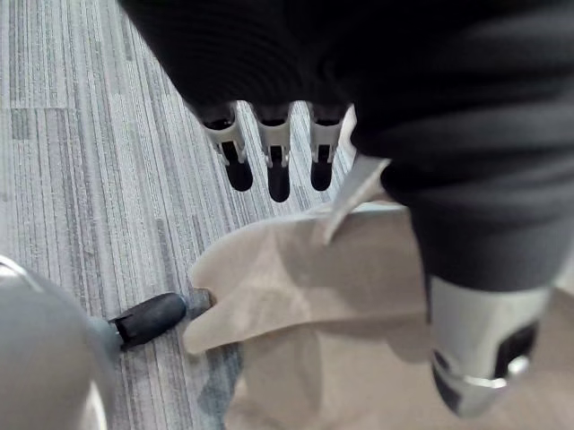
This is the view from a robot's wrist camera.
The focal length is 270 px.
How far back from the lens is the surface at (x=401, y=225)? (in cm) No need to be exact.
14

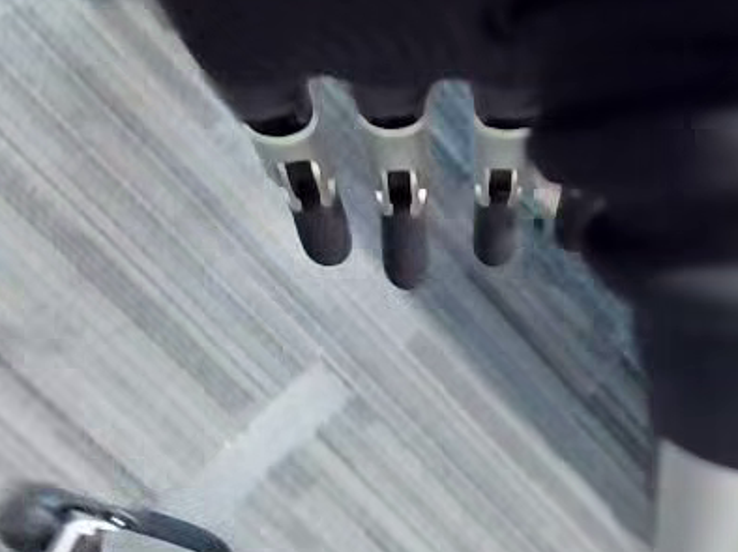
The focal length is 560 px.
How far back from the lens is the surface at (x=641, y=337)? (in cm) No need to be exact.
7

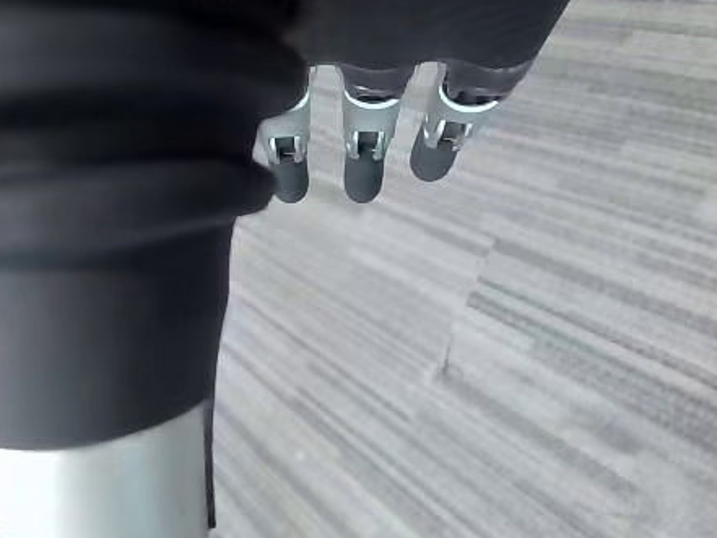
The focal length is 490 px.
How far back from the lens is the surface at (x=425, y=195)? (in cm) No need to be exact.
77

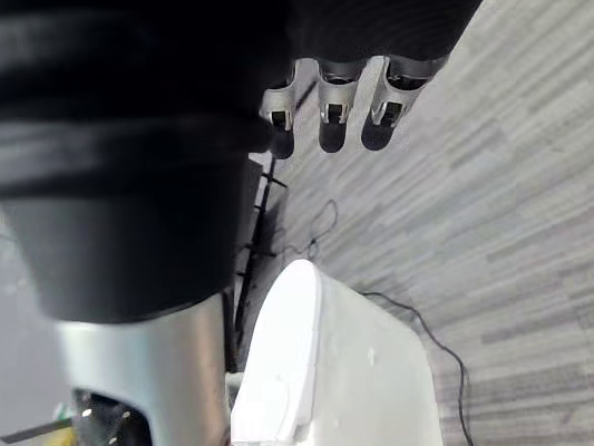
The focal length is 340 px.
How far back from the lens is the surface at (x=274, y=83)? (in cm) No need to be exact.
7

